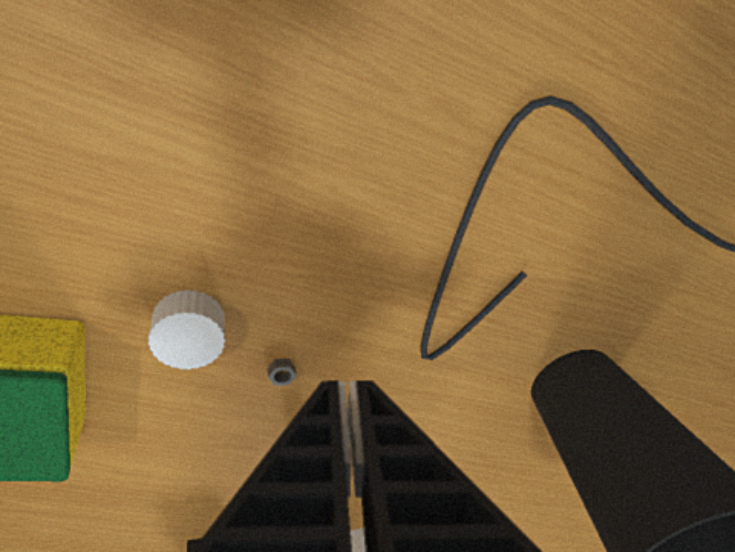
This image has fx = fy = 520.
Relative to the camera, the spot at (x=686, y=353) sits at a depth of 0.341 m.
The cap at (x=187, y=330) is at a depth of 0.226 m.
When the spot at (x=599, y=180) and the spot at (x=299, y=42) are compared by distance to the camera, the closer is the spot at (x=299, y=42).
